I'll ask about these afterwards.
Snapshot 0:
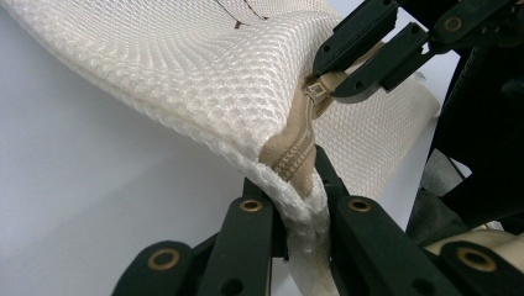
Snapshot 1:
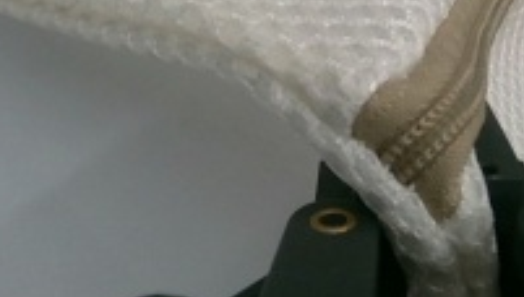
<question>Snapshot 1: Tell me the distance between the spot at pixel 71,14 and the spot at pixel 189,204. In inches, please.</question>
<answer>2.3</answer>
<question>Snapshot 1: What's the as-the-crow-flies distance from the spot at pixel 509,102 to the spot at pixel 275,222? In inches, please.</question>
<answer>2.5</answer>
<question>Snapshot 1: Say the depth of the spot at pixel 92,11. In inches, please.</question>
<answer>3.4</answer>
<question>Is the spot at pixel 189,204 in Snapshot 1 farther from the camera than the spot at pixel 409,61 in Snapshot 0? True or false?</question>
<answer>True</answer>
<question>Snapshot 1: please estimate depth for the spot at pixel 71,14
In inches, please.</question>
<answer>3.5</answer>
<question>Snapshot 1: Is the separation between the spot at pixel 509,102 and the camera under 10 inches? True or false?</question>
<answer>True</answer>
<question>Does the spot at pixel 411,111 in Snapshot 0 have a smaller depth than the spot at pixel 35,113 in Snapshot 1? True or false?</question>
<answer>False</answer>
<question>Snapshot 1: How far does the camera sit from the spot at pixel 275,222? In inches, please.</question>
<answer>5.5</answer>
